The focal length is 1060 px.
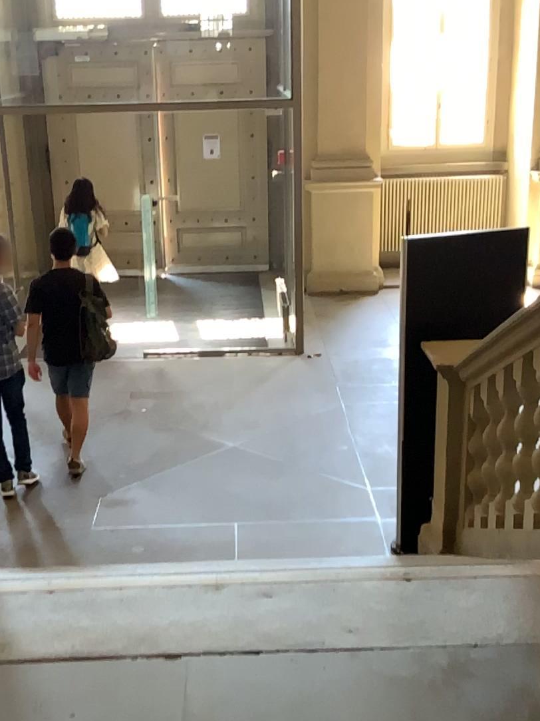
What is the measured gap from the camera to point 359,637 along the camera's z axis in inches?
108

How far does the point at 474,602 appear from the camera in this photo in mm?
2902

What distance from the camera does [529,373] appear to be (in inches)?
156

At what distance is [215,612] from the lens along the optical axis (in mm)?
2875

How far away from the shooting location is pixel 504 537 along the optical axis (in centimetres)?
375

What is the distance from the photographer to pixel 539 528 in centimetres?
386

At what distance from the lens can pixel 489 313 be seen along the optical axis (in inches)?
189

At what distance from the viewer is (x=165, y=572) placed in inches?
124

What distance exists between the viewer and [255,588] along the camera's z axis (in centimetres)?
300
